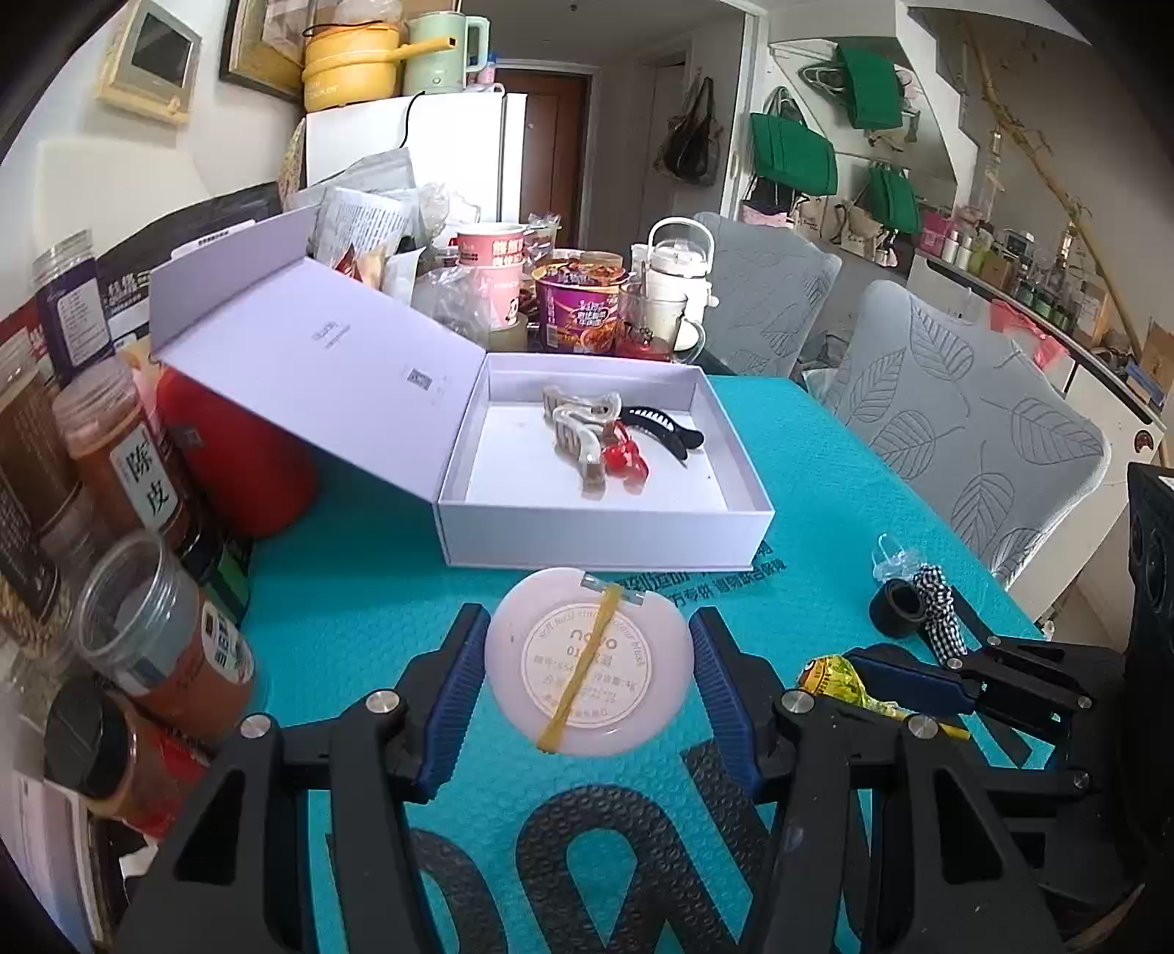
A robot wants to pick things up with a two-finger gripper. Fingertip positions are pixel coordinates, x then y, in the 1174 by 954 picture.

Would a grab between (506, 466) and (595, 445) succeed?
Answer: No

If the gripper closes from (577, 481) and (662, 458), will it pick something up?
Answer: No

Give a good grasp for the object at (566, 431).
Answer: [[547, 443], [628, 422]]

